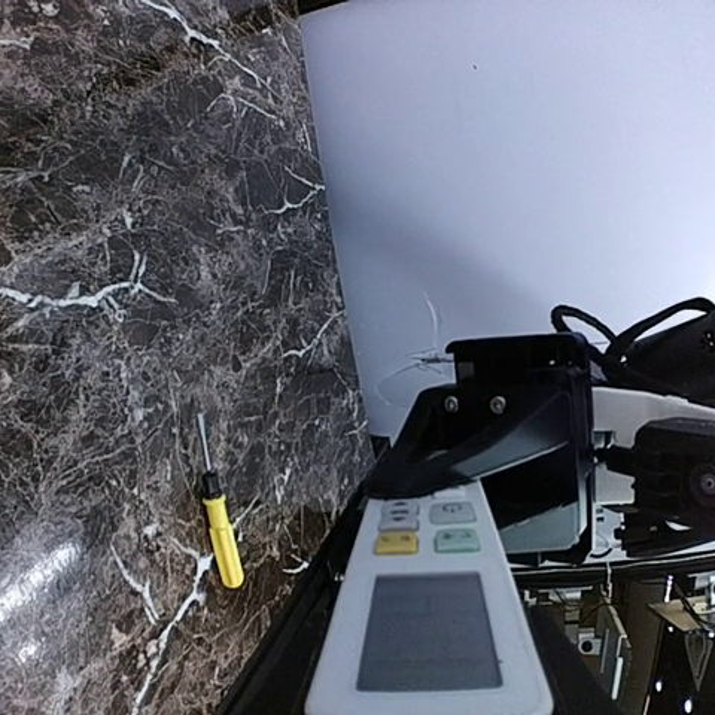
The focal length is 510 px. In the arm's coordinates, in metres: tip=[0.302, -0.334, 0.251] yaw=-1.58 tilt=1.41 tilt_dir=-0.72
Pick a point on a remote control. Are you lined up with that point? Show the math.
Remote control: pixel (432, 633)
Going straight down, the gripper lands: left of the picture
Offset right in the picture ≈ -0.017 m (as if seen from straight overhead; perspective puts the point's pixel right of the landing spot)
Offset up in the picture ≈ 0.001 m
Picture right, in the arm's axes = (cos(yaw), sin(yaw)) = (cos(-1.58), sin(-1.58)) = (-0.009, -1.000)
Picture up, in the arm's axes = (-sin(yaw), cos(yaw)) = (1.000, -0.009)
Move = offset right × picture right + offset up × picture up = -0.017 × (-0.009, -1.000) + 0.001 × (1.000, -0.009) = (0.001, 0.017) m
Goal = tip + move = (0.302, -0.334) + (0.001, 0.017) = (0.303, -0.317) m
Distance to move = √(0.001² + 0.017²) = 0.017 m
Lined up (within 0.02 m)? 0.017 < 0.02, so yes
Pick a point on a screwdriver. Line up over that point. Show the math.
Screwdriver: pixel (219, 534)
Going straight down, the gripper lands: left of the picture
Offset right in the picture ≈ 0.232 m
Offset up in the picture ≈ 0.039 m
Picture right, in the arm's axes = (cos(yaw), sin(yaw)) = (cos(-1.58), sin(-1.58)) = (-0.009, -1.000)
Picture up, in the arm's axes = (-sin(yaw), cos(yaw)) = (1.000, -0.009)
Move = offset right × picture right + offset up × picture up = 0.232 × (-0.009, -1.000) + 0.039 × (1.000, -0.009) = (0.037, -0.232) m
Goal = tip + move = (0.302, -0.334) + (0.037, -0.232) = (0.339, -0.566) m
Distance to move = √(0.037² + (-0.232)²) = 0.235 m
Lined up already (within 0.02 m)? 0.235 ≥ 0.02, so no
